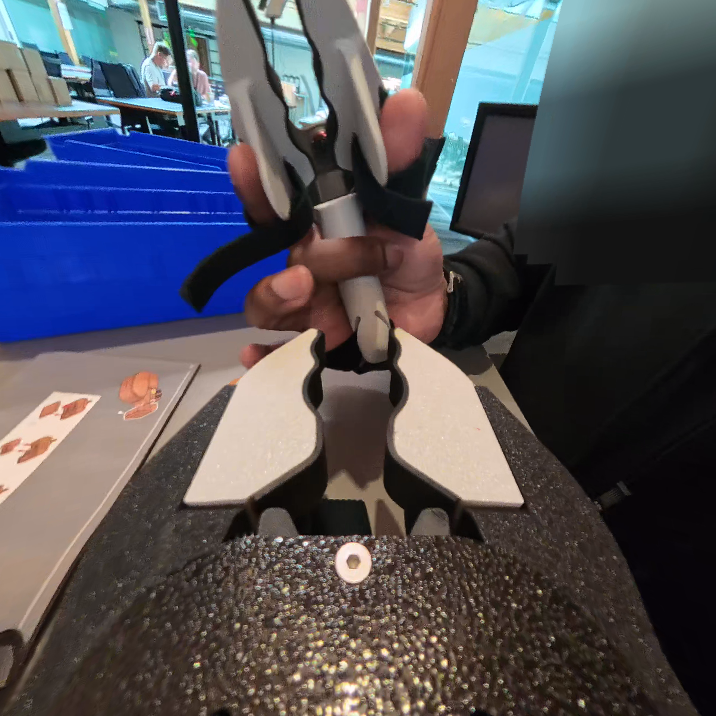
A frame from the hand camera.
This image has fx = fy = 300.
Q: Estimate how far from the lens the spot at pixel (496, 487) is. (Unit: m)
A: 0.064m
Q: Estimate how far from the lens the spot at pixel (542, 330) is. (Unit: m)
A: 0.270m
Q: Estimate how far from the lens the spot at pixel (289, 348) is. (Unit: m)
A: 0.110m
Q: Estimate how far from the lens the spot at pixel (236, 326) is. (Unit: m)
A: 0.324m
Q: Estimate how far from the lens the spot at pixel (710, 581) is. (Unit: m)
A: 0.144m
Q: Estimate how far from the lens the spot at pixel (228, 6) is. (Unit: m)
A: 0.100m
